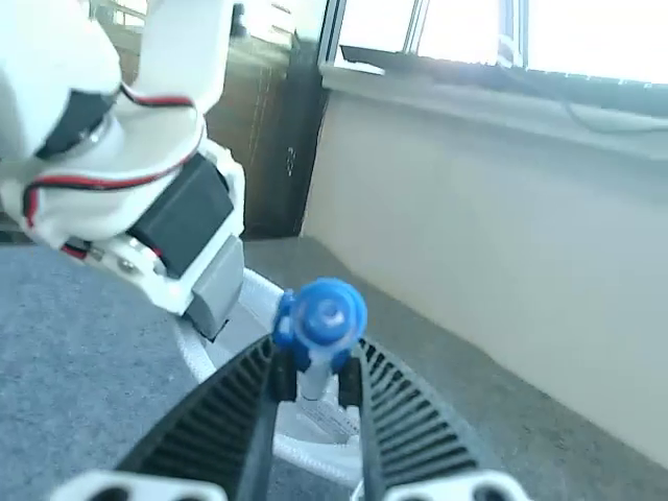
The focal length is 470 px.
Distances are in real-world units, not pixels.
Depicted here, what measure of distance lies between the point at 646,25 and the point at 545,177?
0.761ft

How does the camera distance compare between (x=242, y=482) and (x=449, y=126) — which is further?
(x=449, y=126)

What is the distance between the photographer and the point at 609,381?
459 mm

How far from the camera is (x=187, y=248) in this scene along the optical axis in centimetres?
15.3

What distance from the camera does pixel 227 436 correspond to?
0.09 metres

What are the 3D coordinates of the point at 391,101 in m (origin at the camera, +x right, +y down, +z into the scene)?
(0.062, -0.205, 0.648)

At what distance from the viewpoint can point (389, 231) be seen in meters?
0.67

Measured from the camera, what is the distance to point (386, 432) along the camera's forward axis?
8.9 centimetres

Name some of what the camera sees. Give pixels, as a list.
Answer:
- blue-capped pen [318,318]

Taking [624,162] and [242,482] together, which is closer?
[242,482]

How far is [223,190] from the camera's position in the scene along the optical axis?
0.540 ft

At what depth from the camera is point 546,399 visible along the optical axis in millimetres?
488

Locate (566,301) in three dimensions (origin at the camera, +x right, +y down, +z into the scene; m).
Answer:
(0.226, 0.052, 0.488)

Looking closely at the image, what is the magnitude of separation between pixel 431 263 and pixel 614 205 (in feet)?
0.76

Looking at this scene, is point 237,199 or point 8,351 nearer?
point 237,199

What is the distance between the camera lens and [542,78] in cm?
46.9

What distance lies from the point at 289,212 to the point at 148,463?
0.74 metres
